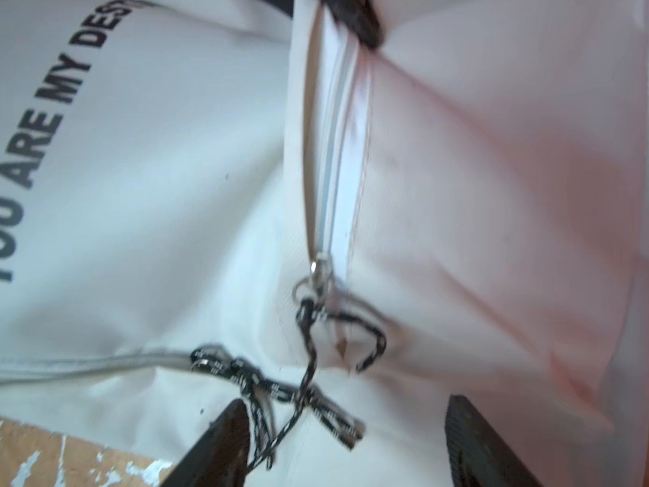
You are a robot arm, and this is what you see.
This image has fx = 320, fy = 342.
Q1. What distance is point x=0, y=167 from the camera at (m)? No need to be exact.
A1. Its depth is about 0.13 meters.

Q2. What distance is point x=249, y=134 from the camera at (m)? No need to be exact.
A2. Its depth is about 0.12 meters.

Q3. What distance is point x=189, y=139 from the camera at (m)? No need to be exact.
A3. Its depth is about 0.13 meters.

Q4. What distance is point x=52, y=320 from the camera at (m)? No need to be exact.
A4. Its depth is about 0.14 meters.

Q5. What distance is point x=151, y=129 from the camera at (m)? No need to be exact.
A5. Its depth is about 0.13 meters.

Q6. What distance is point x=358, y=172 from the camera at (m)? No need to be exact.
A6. Its depth is about 0.11 meters.

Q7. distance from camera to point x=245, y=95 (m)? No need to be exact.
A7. I'd say 0.13 meters.

